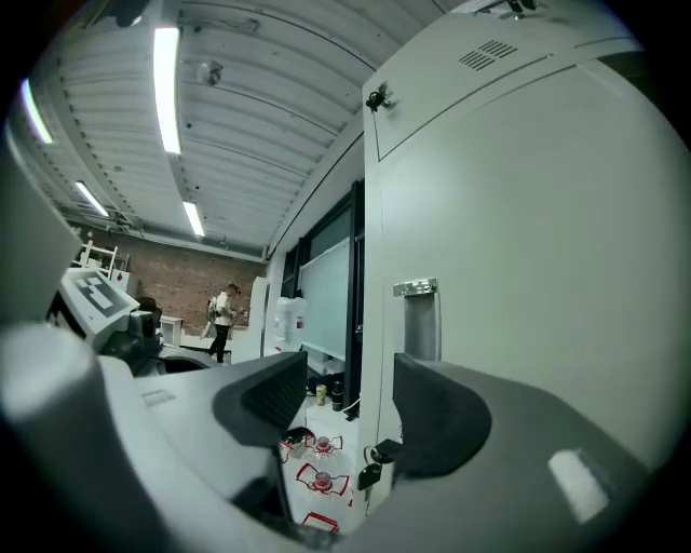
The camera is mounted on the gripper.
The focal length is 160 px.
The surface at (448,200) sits 0.112 meters from the camera.
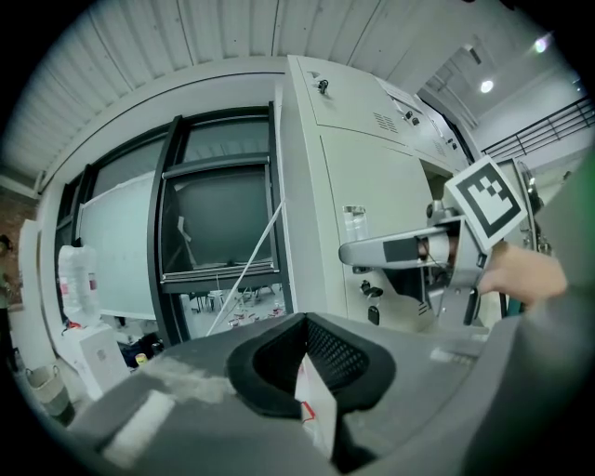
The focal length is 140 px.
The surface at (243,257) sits 0.981 meters from the camera.
